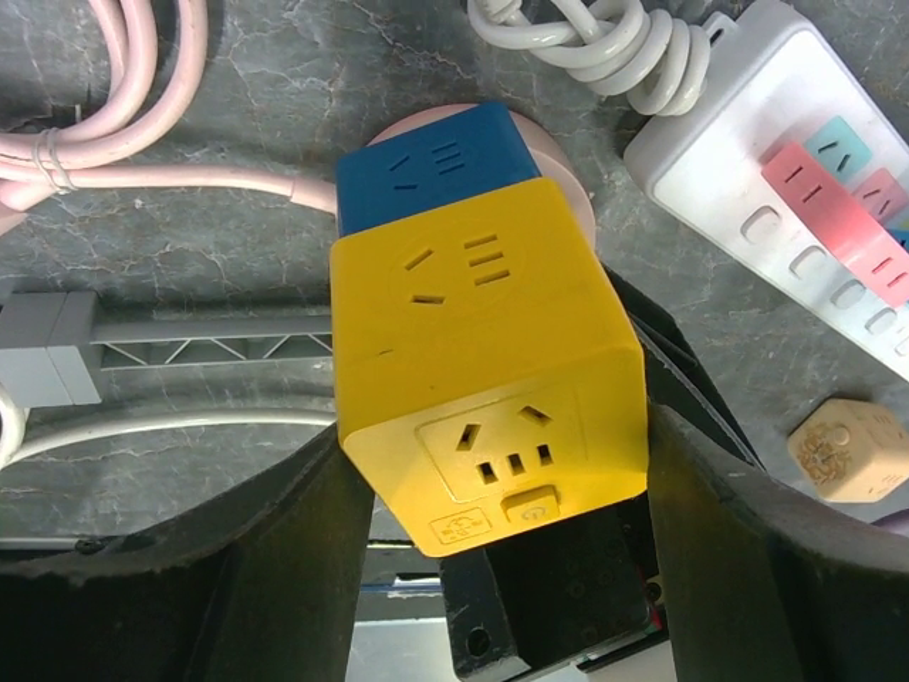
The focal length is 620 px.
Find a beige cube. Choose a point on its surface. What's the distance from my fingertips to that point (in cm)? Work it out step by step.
Where the fingertips would meet: at (509, 420), depth: about 14.9 cm
Beige cube: at (857, 455), depth: about 41.2 cm
Forward = object depth - fingertip depth = 41.2 - 14.9 = 26.3 cm
Right of the fingertips: about 23.1 cm
Down from the fingertips: about 5.7 cm
Total distance = sqrt(forward^2 + right^2 + down^2) = sqrt(26.3^2 + 23.1^2 + 5.7^2) = 35.5 cm
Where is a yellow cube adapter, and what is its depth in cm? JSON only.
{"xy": [489, 351], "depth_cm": 11.6}
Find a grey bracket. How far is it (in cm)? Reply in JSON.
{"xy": [54, 348], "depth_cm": 21.9}
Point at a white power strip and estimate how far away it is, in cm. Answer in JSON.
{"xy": [781, 98], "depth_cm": 21.9}
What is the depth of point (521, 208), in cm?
13.8
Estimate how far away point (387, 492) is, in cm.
12.3
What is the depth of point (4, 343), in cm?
21.7
